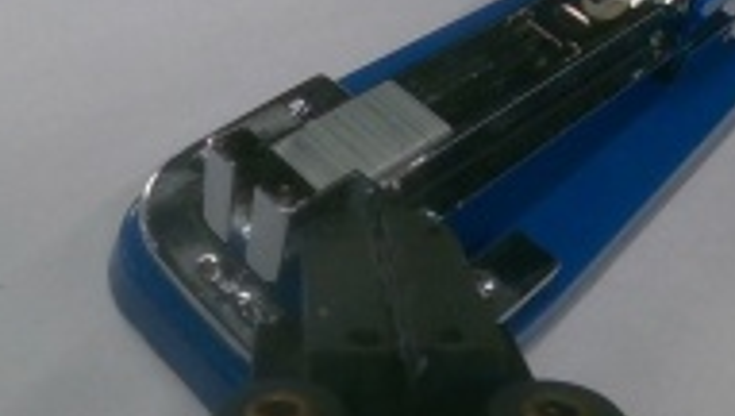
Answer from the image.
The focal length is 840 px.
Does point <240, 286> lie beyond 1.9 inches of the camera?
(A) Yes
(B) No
(A)
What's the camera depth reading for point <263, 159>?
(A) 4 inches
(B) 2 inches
(A)
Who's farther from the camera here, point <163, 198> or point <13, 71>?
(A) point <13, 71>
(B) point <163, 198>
(A)
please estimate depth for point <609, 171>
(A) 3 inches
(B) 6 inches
(B)
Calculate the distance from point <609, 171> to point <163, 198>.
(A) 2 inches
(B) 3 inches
(B)
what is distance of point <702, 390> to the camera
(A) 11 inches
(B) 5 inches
(B)
